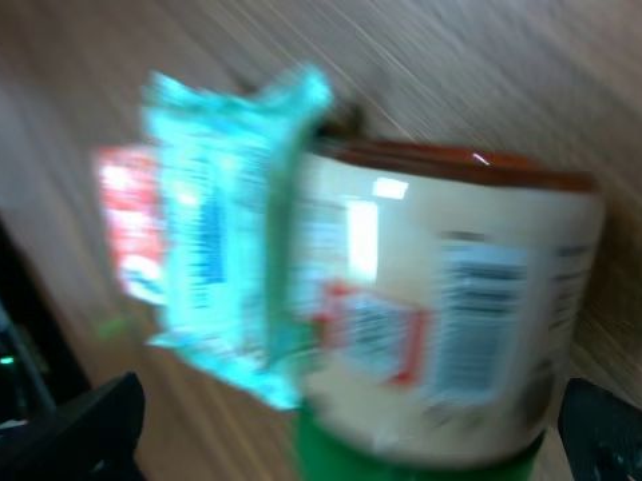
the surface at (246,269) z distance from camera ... 6.1 inches
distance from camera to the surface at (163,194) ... 6.7 inches
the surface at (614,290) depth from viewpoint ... 4.5 inches
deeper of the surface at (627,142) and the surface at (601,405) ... the surface at (627,142)
